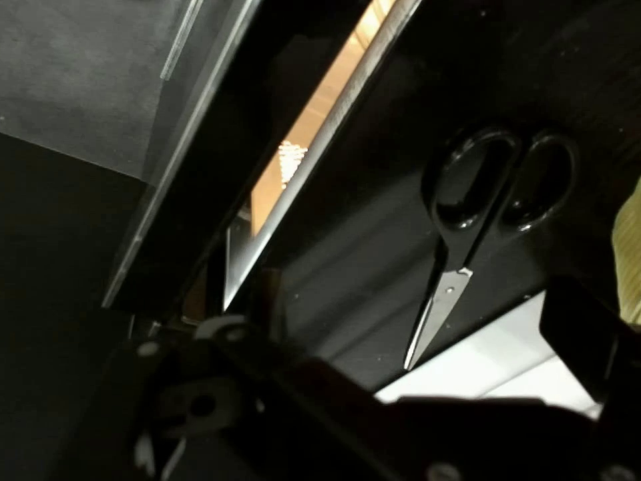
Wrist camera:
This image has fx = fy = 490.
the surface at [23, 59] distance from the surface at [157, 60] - 119 millimetres
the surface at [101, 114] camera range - 502 millimetres
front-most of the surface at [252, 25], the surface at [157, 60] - the surface at [252, 25]
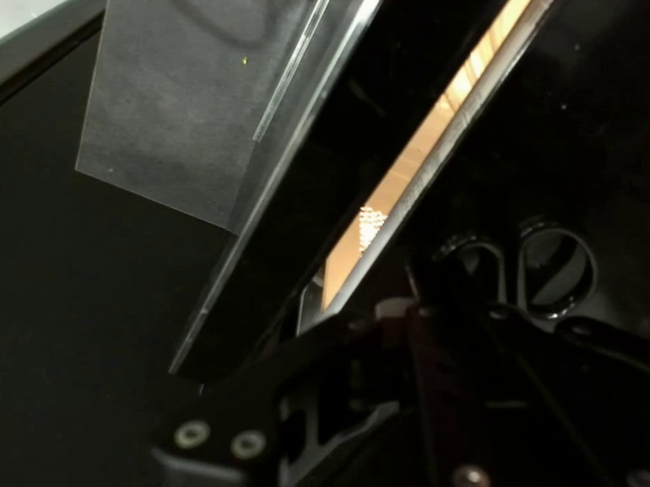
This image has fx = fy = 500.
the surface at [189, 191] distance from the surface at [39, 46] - 351 millimetres
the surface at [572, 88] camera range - 137 millimetres
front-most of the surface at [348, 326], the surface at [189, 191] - the surface at [348, 326]
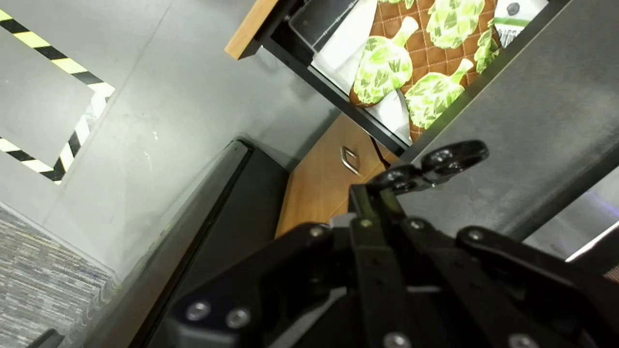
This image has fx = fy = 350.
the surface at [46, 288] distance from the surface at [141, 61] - 1144 millimetres
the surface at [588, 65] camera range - 365 millimetres
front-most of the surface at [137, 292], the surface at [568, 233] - the surface at [568, 233]
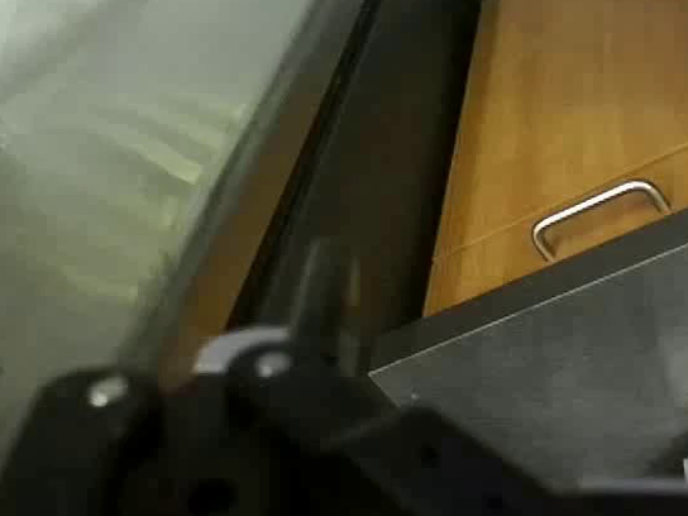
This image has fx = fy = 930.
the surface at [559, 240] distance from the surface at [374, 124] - 260 millimetres
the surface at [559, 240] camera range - 683 millimetres
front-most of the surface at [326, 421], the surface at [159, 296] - the surface at [326, 421]
